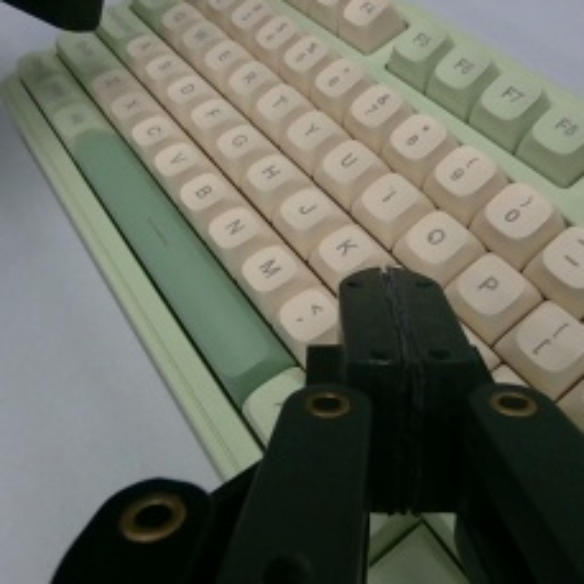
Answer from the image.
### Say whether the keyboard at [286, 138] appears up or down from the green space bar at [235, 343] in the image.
Up.

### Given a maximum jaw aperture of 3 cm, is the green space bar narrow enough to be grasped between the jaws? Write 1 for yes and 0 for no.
1

